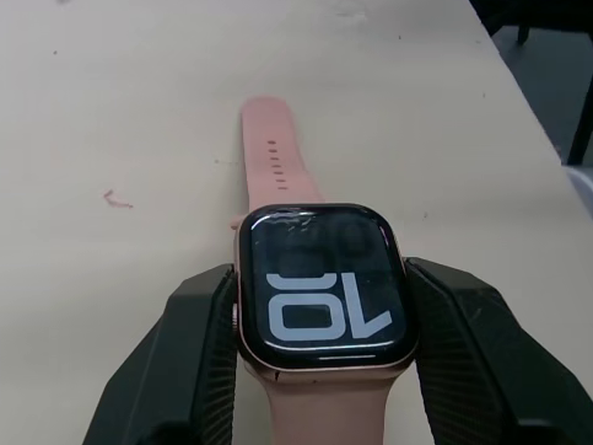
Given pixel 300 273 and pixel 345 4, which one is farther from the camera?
pixel 345 4

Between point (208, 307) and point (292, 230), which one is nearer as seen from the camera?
point (208, 307)

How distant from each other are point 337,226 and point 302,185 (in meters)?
0.049

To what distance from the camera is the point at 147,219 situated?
0.173 m

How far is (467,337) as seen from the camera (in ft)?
0.231

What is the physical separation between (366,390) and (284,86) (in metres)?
0.164

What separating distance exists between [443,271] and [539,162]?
14.9 cm

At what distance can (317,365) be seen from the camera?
0.272 ft

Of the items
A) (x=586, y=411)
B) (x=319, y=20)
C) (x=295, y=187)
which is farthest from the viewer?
(x=319, y=20)

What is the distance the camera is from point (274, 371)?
0.083 meters

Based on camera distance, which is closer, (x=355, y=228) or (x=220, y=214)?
(x=355, y=228)

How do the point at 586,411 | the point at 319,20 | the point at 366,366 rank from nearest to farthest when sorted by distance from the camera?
the point at 586,411 → the point at 366,366 → the point at 319,20

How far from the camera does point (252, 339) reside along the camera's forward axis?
0.084m

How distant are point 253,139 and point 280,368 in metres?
0.118

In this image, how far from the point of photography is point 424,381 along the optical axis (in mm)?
89

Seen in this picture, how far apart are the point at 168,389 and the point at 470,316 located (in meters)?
0.045

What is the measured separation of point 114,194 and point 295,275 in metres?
0.110

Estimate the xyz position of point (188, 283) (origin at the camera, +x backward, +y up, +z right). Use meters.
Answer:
(-0.090, -0.011, -0.021)

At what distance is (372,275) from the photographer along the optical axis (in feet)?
0.311

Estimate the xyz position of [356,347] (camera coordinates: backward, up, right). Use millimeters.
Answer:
(-84, -22, 10)

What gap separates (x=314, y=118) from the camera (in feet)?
0.688

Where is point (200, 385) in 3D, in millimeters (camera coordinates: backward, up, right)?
(-61, -21, -13)

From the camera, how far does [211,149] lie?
0.194 meters
